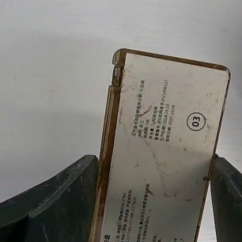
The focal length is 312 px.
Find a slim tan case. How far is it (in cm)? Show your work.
Location: (159, 182)
Edge pixels: (98, 176), (207, 193)
Size in pixels = √((207 − 98)² + (193 − 176)²) = 110 px
Actual size ≈ 5.0 cm
Distance = focal length × actual size ÷ size in pixels = 312 × 5.0 ÷ 110 = 14.2 cm
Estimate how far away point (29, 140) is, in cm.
27.0
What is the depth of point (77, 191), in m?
0.112
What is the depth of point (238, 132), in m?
0.322
